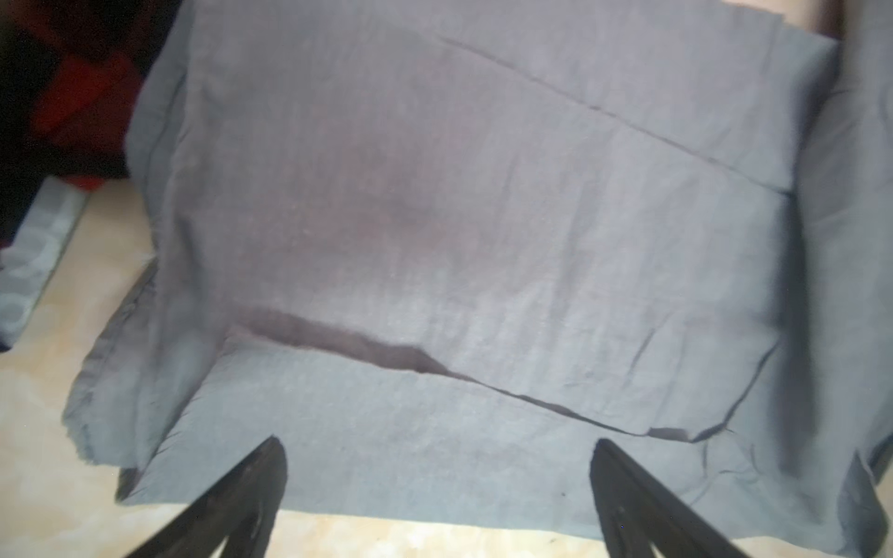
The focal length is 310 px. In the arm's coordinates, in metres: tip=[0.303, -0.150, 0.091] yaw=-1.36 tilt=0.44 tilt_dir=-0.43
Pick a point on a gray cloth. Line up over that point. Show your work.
Gray cloth: pixel (476, 206)
Spot straight below the gripper: (392, 361)
Offset right in the picture ≈ 0.046 m
Offset up in the picture ≈ 0.078 m
Picture right, in the arm's axes = (cos(yaw), sin(yaw)) = (cos(-1.36), sin(-1.36)) = (0.209, -0.978)
Picture up, in the arm's axes = (-sin(yaw), cos(yaw)) = (0.978, 0.209)
Move = offset right × picture right + offset up × picture up = 0.046 × (0.209, -0.978) + 0.078 × (0.978, 0.209) = (0.086, -0.029) m
New position = tip + move = (0.303, -0.150) + (0.086, -0.029) = (0.389, -0.179) m
Distance to move = √(0.086² + (-0.029)²) = 0.091 m
Lined up before moving (within 0.02 m)? 0.091 ≥ 0.02, so no
